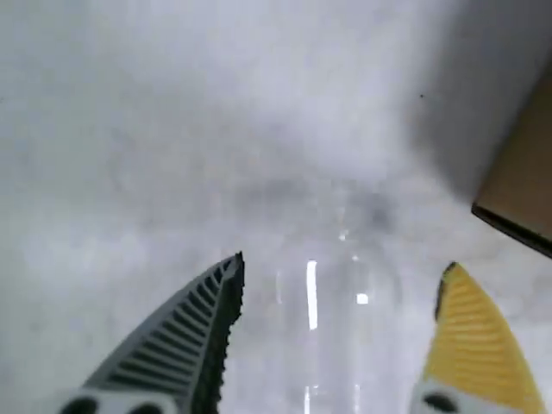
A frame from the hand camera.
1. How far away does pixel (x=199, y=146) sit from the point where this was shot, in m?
Approximately 0.139 meters.
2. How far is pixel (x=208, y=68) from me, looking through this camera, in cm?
Approximately 13.5 centimeters.
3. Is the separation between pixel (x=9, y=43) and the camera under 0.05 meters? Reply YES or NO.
NO.
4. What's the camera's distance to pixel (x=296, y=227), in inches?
Approximately 5.7 inches.
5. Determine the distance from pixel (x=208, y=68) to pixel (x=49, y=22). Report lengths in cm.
Approximately 5.4 centimeters.
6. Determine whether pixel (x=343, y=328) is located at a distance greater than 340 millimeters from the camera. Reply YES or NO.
NO.
